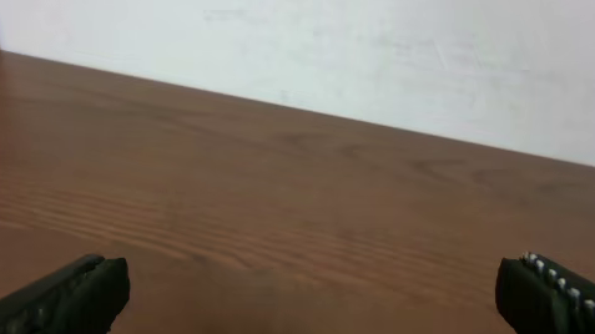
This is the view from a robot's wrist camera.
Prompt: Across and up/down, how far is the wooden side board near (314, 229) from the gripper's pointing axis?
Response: To line the gripper up with the wooden side board near (314, 229) in its own frame, it should move 1 mm left and 228 mm down.

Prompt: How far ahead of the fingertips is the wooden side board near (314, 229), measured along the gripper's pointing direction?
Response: The fingertips would come level with the wooden side board near (314, 229) after a forward move of 296 mm.

